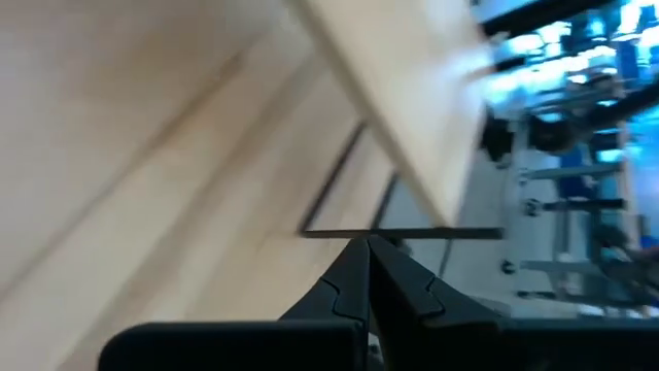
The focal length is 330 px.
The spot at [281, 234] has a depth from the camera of 30.3 centimeters.
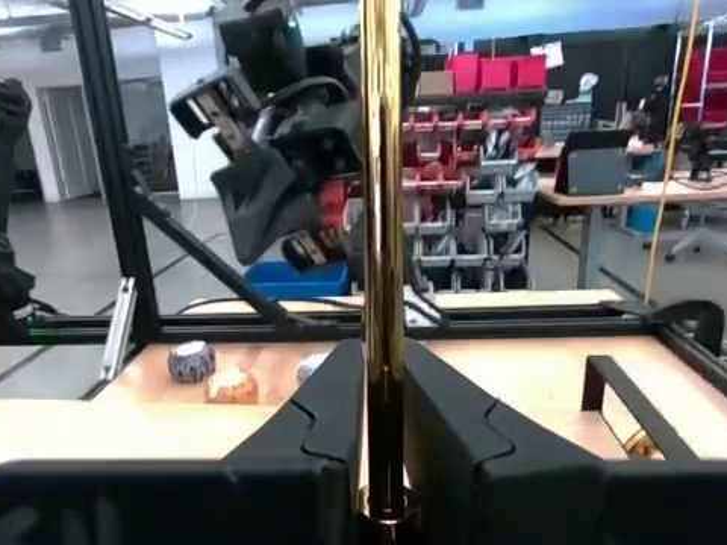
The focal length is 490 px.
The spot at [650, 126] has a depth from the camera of 428.3 centimeters.
